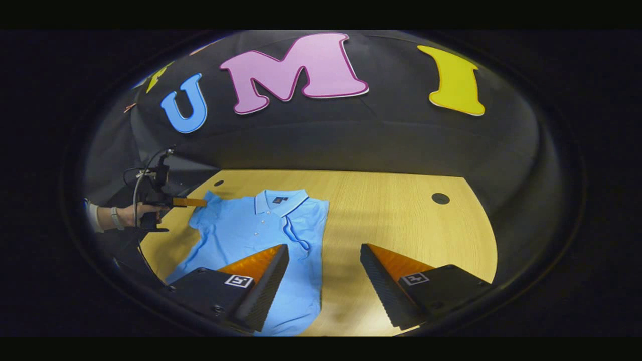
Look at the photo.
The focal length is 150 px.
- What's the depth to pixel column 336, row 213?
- 392 millimetres
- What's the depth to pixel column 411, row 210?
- 360 millimetres
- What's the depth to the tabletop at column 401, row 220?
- 340 millimetres
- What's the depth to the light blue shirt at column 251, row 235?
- 354 millimetres
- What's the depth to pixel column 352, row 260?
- 278 millimetres
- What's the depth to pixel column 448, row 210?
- 328 millimetres
